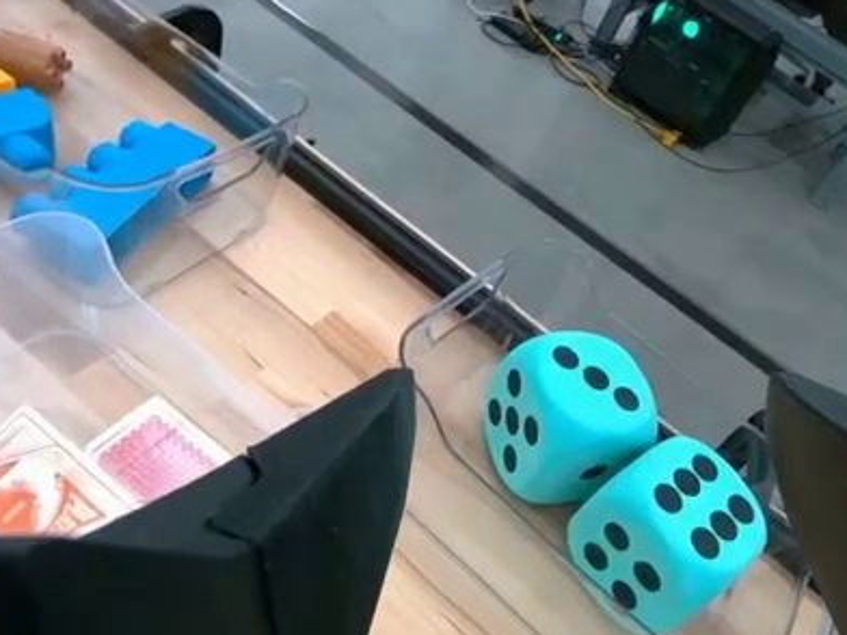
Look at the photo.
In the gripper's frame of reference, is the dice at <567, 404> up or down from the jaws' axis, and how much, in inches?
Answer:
5.9 inches down
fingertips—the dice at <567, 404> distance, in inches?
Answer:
11.5 inches
